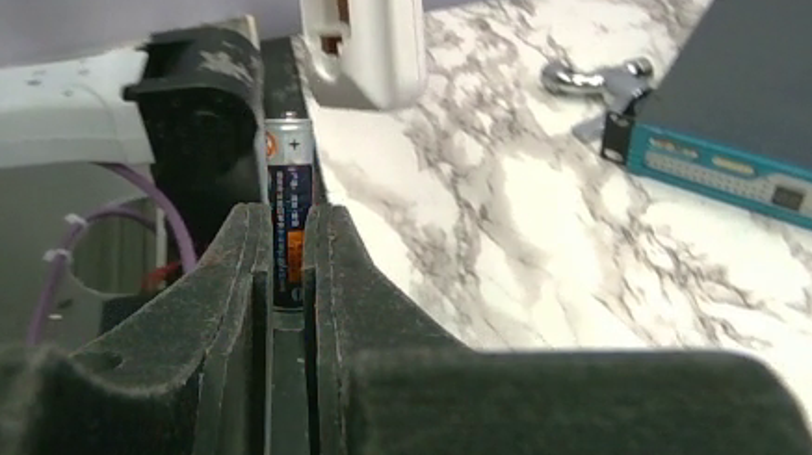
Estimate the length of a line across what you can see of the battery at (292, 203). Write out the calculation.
True size ≈ 3.8 cm
Opposite edges: (288, 118), (297, 309)
Size in pixels = sqrt((297 - 288)^2 + (309 - 118)^2) = 191 px
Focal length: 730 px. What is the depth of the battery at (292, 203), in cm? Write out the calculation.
Depth = focal length * true size / size in pixels = 730 * 3.8 / 191 = 14.5 cm
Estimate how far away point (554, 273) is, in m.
0.449
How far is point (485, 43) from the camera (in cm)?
66.3
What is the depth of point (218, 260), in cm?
10.8
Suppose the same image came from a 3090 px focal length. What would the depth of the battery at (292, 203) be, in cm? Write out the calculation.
Depth = focal length * true size / size in pixels = 3090 * 3.8 / 191 = 61.5 cm
